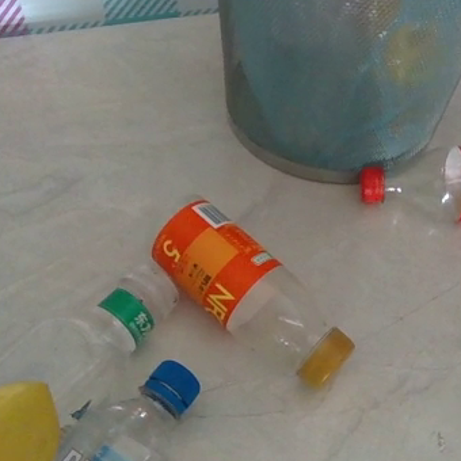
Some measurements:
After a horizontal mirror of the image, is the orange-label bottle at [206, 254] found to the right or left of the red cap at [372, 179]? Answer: Right.
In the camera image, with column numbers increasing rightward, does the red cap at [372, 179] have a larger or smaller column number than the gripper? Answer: Larger.
